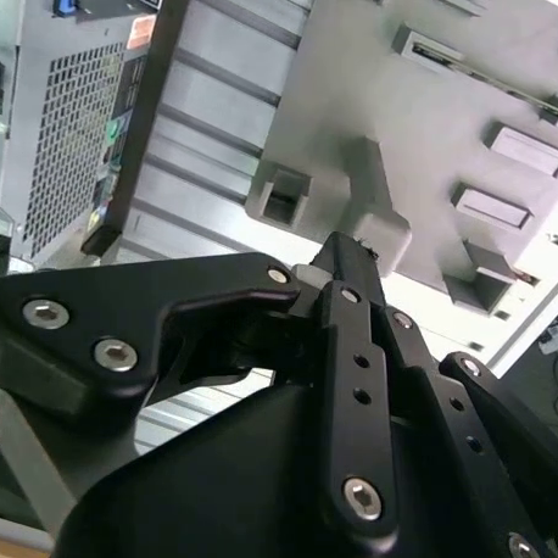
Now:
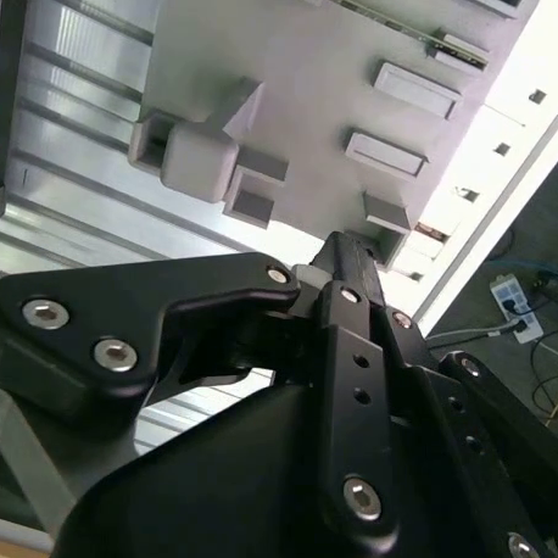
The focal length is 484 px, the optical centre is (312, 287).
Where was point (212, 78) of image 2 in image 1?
[333, 137]
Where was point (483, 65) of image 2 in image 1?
out of view
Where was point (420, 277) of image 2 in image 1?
[507, 316]
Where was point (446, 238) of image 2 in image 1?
[536, 281]
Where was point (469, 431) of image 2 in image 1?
on the gripper
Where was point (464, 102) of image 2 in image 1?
out of view
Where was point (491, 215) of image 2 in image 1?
out of view
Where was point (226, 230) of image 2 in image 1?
hidden
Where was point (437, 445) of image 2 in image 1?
on the gripper
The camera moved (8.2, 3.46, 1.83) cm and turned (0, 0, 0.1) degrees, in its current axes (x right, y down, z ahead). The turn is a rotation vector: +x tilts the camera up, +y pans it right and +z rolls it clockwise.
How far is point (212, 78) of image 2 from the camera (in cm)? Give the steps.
Same point in image 1: (333, 137)
Lens distortion: small
Without the rotation = (333, 137) rotated by (0, 0, -0.1) degrees = (333, 137)
Shift in x = 333 - 212 = 121 px
Pixels from centre = 333 - 312 = 21 px
Depth = (focal length × move right - pixels from centre × move ahead) / shift = (484 × 8.2 - 21 × 1.83) / 121 = (3968.8 - 38.43) / 121 = 3930.37 / 121 = 32.5 cm
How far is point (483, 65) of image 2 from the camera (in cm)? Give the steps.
Same point in image 1: out of view, so can't triangulate
Estimated depth ≈ 28.8 cm
